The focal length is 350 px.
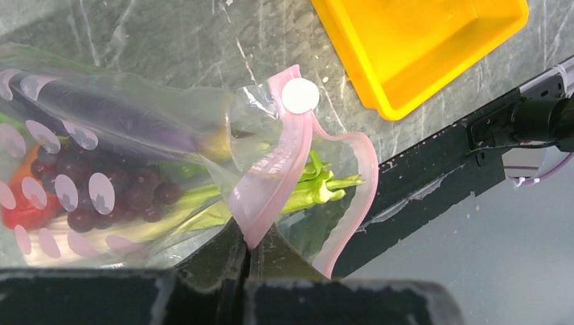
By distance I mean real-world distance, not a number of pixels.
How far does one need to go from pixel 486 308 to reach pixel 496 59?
405mm

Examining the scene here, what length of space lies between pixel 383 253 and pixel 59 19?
47.4 cm

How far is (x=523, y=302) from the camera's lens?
62.7 centimetres

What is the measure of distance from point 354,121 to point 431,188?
161 millimetres

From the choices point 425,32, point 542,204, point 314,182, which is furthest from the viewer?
point 542,204

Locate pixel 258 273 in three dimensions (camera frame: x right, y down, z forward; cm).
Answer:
(-0.6, 2.5, 7.7)

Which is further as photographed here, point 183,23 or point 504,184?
point 504,184

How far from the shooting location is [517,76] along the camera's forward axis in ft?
1.803

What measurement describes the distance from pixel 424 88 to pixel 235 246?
15.02 inches

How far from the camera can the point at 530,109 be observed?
513mm

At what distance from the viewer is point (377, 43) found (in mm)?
449

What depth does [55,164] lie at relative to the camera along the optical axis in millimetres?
276

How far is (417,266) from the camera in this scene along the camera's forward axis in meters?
0.520

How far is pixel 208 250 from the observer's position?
92mm

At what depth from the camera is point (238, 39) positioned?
38.7cm

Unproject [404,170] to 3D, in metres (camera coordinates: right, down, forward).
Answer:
(0.163, 0.011, 0.491)

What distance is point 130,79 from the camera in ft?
1.144

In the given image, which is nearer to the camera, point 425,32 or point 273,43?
point 273,43

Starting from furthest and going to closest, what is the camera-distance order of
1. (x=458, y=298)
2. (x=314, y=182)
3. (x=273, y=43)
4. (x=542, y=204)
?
1. (x=542, y=204)
2. (x=458, y=298)
3. (x=273, y=43)
4. (x=314, y=182)

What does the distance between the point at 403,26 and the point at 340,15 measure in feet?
0.463

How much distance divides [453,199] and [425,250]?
8.6 cm

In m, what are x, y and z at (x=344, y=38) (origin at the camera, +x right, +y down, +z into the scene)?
(0.060, -0.131, 0.373)

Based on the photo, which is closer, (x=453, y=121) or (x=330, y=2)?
(x=330, y=2)
